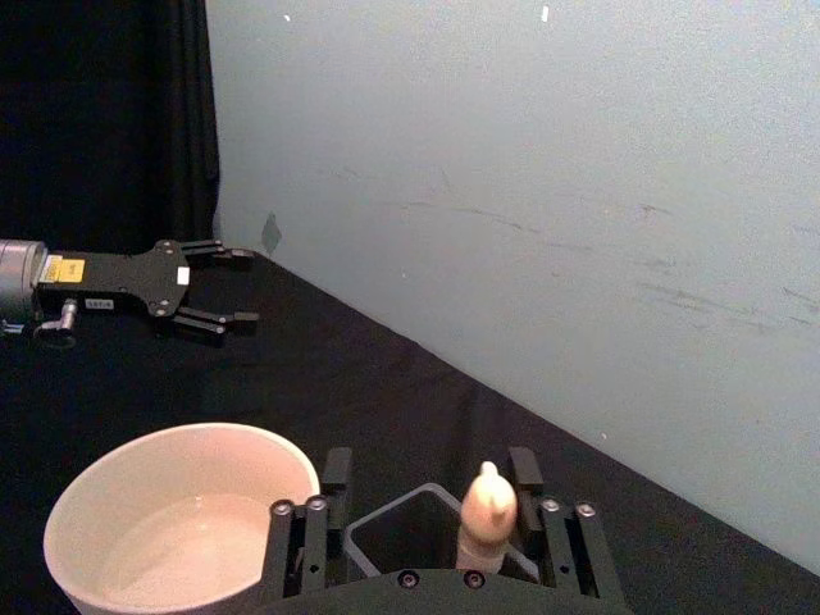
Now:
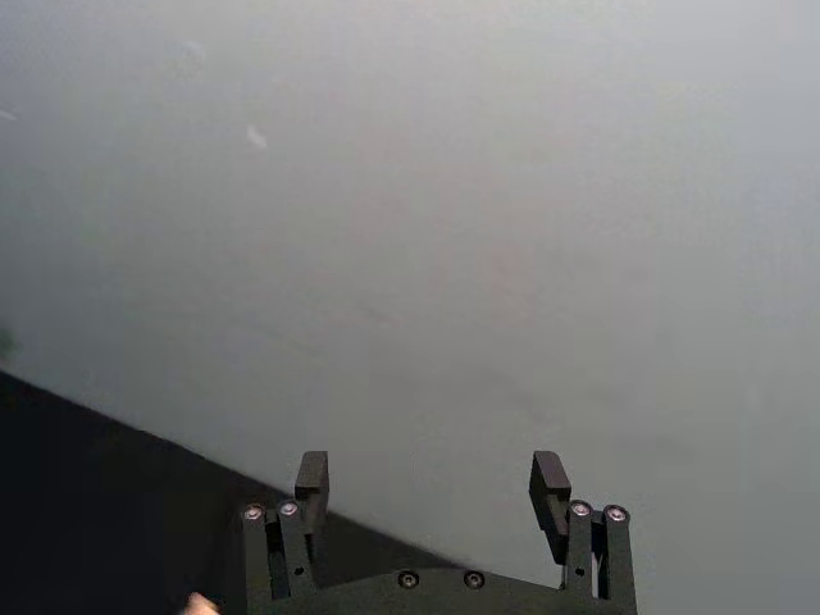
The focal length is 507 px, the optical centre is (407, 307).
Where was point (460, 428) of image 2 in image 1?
[761, 369]
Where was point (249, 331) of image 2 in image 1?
[504, 234]
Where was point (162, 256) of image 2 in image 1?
[420, 153]
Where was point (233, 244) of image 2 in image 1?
[499, 138]
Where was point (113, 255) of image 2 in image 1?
[373, 152]
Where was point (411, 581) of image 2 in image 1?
on the gripper
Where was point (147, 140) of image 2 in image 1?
[420, 29]
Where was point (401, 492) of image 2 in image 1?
[661, 430]
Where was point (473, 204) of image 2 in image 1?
out of view
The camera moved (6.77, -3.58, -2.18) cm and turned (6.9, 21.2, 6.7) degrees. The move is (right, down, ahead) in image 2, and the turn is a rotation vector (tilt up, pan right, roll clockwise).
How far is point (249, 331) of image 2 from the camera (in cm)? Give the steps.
Match in image 1: (504, 234)
Lens distortion: small
Without the rotation = (504, 234) rotated by (-6.9, -21.2, -6.7) degrees = (309, 296)
Disparity in x = 309 − 249 = 60 px
Pixels from centre = 309 − 407 = -98 px
Depth = (focal length × move right − pixels from centre × move ahead) ÷ disparity = (507 × 6.77 − (-98) × (-2.18)) ÷ 60 = (3432.39 − 213.64) ÷ 60 = 3218.75 ÷ 60 = 53.6 cm
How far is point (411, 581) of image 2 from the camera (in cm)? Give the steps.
Match in image 1: it moves with the camera, so can't triangulate
Estimated depth ≈ 10.1 cm
